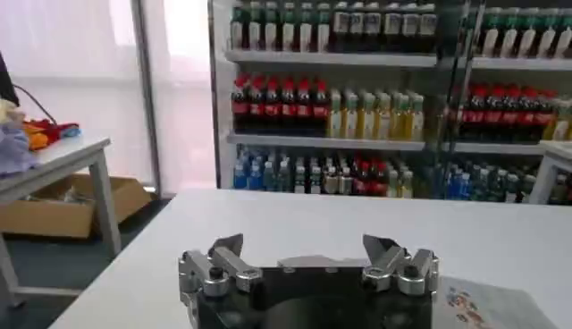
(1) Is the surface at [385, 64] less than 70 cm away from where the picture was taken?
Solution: no
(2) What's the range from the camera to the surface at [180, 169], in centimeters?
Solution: 210.3 cm
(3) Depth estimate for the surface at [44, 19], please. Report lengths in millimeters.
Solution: 1825 mm
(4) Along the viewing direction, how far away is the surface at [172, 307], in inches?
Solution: 12.9 in
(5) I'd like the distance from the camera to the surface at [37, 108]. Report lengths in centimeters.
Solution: 199.9 cm
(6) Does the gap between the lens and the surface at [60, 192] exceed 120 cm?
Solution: yes
